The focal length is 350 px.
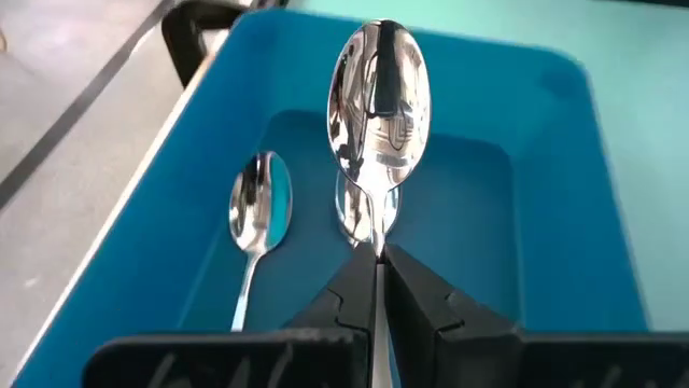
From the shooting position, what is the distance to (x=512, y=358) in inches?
1.48

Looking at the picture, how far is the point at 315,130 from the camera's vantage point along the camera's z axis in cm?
23.2

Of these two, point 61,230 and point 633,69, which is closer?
point 633,69

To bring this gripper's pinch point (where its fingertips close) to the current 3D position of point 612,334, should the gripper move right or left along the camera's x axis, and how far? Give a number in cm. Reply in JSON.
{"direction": "right", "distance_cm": 1.7}

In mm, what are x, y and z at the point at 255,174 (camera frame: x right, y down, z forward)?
(-48, -12, 183)

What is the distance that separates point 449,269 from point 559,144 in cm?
8.7

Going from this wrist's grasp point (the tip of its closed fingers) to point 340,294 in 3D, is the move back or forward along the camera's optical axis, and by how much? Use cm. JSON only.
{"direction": "back", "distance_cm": 3.9}

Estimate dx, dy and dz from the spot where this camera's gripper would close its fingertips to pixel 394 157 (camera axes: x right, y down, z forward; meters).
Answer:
(0.005, -0.032, 0.003)

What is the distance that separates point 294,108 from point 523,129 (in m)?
0.15

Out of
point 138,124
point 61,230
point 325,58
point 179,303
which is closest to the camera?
point 179,303

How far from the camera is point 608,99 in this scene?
25.8cm

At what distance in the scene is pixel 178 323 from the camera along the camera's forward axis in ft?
0.54

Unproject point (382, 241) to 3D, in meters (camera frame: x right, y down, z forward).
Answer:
(0.011, 0.014, 0.108)

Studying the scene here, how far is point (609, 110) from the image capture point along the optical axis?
253 millimetres

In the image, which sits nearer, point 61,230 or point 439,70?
point 439,70

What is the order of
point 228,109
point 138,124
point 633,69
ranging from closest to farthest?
point 228,109, point 633,69, point 138,124

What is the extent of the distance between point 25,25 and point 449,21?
217.2 cm

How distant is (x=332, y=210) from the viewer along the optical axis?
0.661 ft

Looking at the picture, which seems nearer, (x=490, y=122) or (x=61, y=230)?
(x=490, y=122)

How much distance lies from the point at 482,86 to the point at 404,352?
17.4 centimetres

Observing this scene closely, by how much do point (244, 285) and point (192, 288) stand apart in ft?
0.08

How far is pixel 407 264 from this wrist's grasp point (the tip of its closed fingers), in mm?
22

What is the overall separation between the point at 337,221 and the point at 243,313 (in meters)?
0.07

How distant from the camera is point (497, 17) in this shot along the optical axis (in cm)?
30.6

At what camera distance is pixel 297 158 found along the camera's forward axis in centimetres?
22.0

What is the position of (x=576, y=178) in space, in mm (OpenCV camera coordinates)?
(107, -9, 161)

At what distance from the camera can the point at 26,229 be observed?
1.09 m
